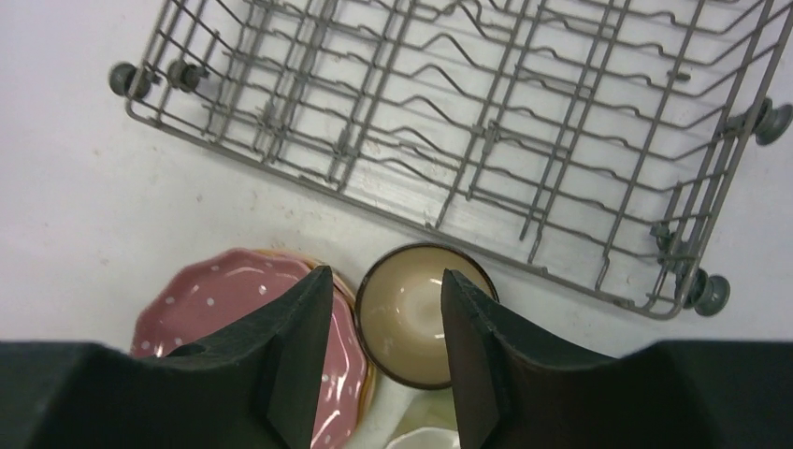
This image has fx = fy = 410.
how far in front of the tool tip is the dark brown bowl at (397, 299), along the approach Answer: around 10.1 cm
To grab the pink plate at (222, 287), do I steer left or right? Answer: left
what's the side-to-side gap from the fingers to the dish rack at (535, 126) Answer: right 13.1 cm
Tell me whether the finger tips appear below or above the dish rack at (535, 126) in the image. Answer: below
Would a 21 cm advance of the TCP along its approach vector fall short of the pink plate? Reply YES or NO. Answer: NO
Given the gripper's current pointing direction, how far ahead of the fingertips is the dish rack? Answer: around 21.9 cm
